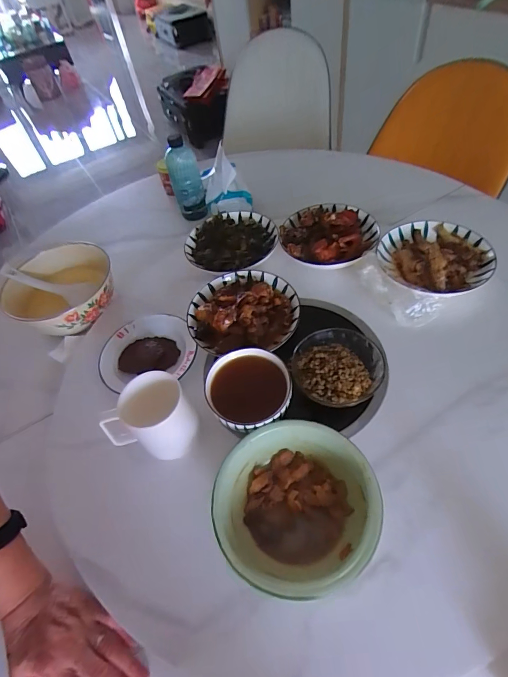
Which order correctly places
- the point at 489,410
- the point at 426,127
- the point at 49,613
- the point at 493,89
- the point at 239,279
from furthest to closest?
the point at 426,127, the point at 493,89, the point at 239,279, the point at 489,410, the point at 49,613

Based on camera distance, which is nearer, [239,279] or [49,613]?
[49,613]

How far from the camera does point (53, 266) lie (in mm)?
754

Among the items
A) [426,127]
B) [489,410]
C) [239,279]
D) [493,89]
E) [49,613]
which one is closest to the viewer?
[49,613]

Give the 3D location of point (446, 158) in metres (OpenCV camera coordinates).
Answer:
(0.634, -0.593, 1.231)

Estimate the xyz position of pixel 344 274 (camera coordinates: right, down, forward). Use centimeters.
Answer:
(15.5, -11.0, 63.9)

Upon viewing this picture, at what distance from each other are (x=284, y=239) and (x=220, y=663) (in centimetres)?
60.0

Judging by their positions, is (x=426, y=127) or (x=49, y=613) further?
(x=426, y=127)

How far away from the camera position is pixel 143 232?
0.891 m

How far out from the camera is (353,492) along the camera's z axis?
17.24 inches

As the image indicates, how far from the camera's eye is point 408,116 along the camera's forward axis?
1.153 m

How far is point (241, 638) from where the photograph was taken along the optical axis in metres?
0.376

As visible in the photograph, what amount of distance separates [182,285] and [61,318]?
0.222 metres

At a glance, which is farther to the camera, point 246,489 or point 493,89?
point 493,89

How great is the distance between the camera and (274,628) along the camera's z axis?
378 millimetres

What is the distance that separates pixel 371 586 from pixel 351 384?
22.2cm

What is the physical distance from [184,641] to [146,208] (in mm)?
855

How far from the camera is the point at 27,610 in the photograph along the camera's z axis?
40.8cm

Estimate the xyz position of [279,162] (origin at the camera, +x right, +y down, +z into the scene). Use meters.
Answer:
(0.071, -0.493, 1.046)

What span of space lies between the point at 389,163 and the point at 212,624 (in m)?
1.057

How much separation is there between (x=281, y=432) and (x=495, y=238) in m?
0.692

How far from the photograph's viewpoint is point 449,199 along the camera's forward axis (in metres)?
0.833

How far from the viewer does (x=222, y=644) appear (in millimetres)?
374
